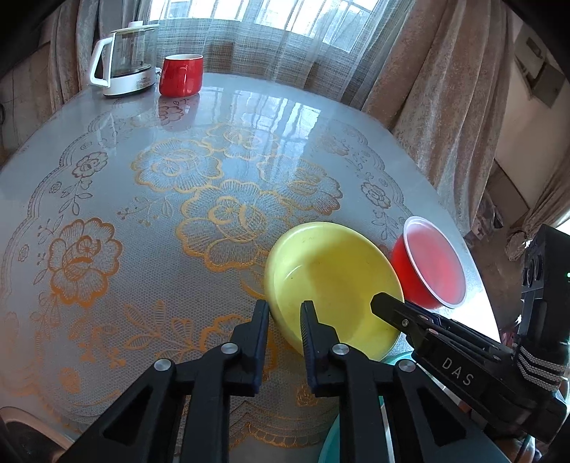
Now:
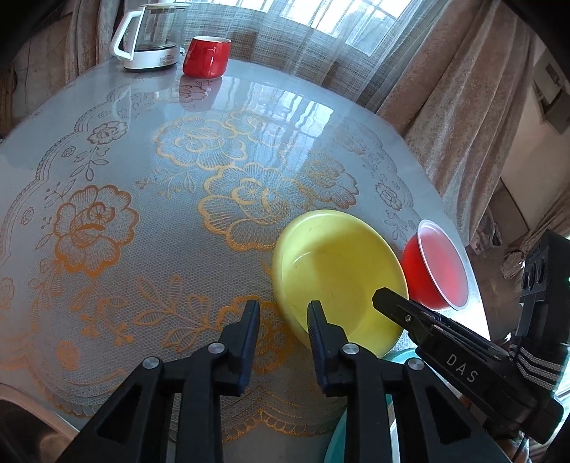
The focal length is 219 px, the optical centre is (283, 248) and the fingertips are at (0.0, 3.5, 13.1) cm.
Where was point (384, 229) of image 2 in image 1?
[372, 230]
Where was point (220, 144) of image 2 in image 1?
[196, 164]
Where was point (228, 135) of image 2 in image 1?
[204, 153]
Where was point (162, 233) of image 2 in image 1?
[144, 261]
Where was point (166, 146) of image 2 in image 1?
[145, 173]
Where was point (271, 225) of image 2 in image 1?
[249, 242]
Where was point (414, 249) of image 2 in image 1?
[401, 248]
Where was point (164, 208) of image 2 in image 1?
[145, 236]
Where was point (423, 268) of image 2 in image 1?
[411, 268]
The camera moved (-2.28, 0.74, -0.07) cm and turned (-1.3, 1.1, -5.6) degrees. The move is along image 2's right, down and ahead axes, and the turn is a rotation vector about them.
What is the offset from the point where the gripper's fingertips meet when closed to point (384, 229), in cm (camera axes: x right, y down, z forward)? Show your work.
Match in image 1: (372, 230)
Lens distortion: too large to triangulate
Estimated depth ≈ 26.7 cm
Right of the camera ≈ 13.3 cm
Down from the camera ≈ -2.6 cm
Offset = (right, down, depth) - fingertips = (13.3, -2.6, 26.7) - (0.0, 3.5, 13.1) = (13.3, -6.1, 13.6) cm
Between the fingers? no
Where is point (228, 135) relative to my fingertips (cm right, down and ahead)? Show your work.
Match in image 1: (204, 153)
Lens distortion: large, but it has little effect on this depth
Without the rotation = (204, 153) rotated by (1.3, -1.1, 5.6) degrees = (208, 139)
Disparity in x = 208 - 228 = -20 px
Pixels from centre = 208 - 283 = -75 px
Depth = (focal length × move right - pixels from centre × move ahead) / disparity = (219 × (-2.28) - (-75) × (-0.07)) / (-20) = (-499.32 - 5.25) / (-20) = -504.57 / (-20) = 25.2 cm
Right of the camera ≈ -7.3 cm
Down from the camera ≈ -14.8 cm
Offset = (right, down, depth) - fingertips = (-7.3, -14.8, 25.2) - (0.0, 3.5, 13.1) = (-7.3, -18.3, 12.1) cm
Between the fingers? no
